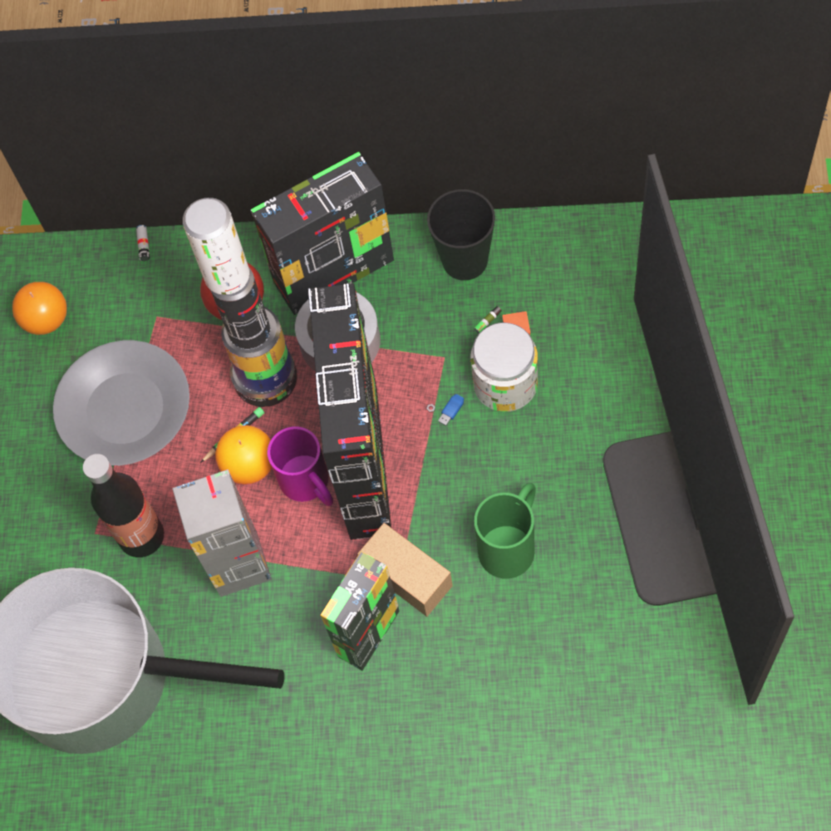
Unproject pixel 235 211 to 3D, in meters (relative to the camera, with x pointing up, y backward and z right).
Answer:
(0.325, -2.626, -0.286)

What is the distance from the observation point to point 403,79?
2313mm

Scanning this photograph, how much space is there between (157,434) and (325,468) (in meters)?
0.23

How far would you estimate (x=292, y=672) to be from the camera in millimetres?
2013

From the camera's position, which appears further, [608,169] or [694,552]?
[608,169]

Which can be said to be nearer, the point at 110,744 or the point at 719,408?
the point at 719,408

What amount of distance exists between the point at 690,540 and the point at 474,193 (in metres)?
0.53

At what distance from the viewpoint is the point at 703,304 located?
2179 mm

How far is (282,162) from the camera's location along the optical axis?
8.202ft

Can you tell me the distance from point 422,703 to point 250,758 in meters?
0.22

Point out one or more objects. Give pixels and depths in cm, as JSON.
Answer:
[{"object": "jar", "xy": [504, 366], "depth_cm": 204.9}, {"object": "plate", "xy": [121, 402], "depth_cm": 217.7}]

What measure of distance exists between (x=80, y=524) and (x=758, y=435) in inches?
34.37

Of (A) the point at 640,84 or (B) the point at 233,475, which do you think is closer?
(B) the point at 233,475

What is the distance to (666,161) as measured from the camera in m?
2.51

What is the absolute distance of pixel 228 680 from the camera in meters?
1.88

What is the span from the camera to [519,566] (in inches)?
79.22

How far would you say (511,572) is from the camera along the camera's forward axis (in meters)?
2.02

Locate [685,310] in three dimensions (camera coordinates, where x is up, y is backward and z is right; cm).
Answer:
(11.2, -176.0, 28.9)
